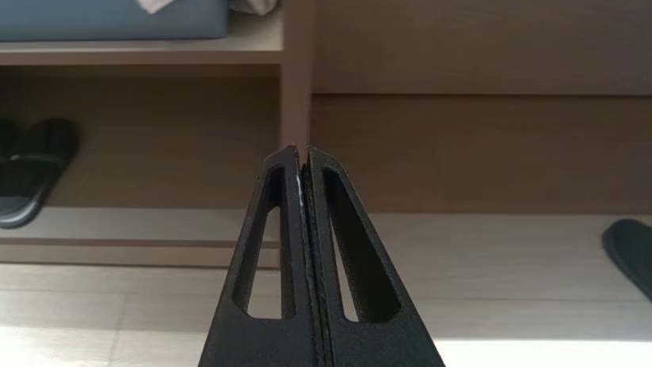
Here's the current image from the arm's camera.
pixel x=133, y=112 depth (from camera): 107.5 centimeters
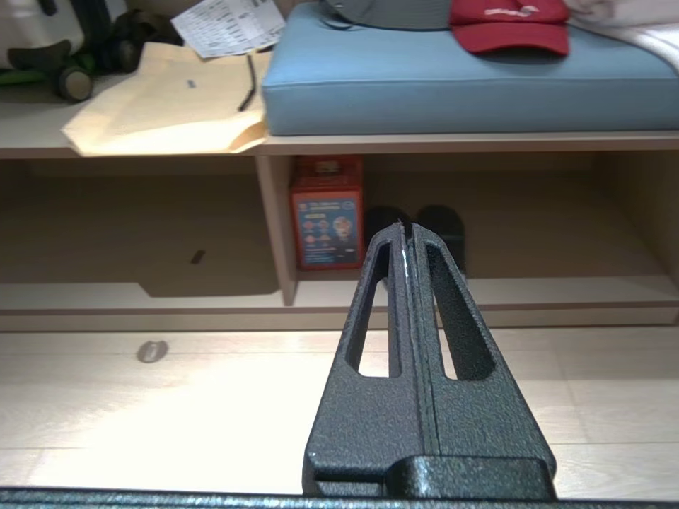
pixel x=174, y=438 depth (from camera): 79.6 centimeters
